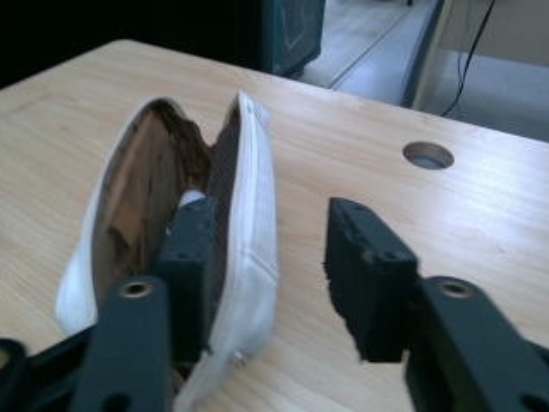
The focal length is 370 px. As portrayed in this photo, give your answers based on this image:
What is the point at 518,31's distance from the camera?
4.222ft

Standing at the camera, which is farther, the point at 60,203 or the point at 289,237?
the point at 60,203

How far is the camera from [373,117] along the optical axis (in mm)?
451

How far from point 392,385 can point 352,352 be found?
28 millimetres

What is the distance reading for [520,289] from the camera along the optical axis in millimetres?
282

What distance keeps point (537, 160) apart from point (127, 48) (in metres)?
0.593

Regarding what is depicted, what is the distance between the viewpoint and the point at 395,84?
1907 millimetres

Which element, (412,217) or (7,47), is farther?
(7,47)

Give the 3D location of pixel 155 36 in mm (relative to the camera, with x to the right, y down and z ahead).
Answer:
(-446, -632, 1353)

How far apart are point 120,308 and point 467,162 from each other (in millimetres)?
400

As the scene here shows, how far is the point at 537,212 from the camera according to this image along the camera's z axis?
13.41 inches

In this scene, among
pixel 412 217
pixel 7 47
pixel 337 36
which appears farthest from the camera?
pixel 337 36

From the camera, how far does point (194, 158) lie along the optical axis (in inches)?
11.71

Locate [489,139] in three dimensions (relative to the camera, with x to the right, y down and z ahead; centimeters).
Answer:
(22.9, -7.1, 42.0)

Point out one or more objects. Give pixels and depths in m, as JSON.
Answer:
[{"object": "white pouch", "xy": [247, 225], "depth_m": 0.179}]

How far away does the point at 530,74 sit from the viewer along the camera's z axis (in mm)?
1958

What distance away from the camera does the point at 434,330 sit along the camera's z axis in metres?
0.065

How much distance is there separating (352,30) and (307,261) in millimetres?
2511
